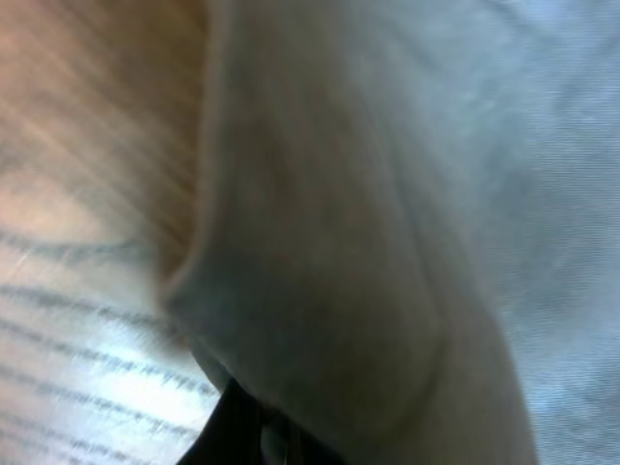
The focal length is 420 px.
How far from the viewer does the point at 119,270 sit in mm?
87

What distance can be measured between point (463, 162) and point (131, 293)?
2.97 inches

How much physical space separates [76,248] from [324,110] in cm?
5.9

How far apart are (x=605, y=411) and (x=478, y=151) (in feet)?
0.261

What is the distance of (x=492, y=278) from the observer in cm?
9.6

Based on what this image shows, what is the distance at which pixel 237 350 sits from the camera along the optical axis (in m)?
0.089

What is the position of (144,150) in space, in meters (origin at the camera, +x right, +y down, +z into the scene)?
(-0.033, -0.016, 0.080)

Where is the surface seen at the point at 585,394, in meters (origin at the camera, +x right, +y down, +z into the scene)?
(0.070, 0.041, 0.111)

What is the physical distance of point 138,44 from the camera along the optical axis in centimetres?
7.5

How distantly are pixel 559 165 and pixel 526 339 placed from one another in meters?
0.041

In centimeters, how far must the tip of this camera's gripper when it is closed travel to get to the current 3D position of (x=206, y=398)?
1.8

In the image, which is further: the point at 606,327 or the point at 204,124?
the point at 606,327

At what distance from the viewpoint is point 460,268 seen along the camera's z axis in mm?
94

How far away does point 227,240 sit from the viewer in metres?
0.085

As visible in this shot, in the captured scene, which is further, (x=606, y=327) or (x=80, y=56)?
(x=606, y=327)

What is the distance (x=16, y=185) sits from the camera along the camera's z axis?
0.080 metres

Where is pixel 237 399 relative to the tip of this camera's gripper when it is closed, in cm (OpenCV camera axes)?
(-0.5, -0.5, -2.3)

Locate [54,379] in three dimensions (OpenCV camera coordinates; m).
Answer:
(-0.060, 0.034, 0.093)

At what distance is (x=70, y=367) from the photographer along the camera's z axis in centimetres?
9.3

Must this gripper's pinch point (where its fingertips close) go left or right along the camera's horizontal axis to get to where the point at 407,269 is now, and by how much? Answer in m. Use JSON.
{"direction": "right", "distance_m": 0.028}

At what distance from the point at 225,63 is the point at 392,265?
5.1 cm

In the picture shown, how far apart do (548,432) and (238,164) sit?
0.354ft

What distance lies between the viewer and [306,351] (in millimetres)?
89
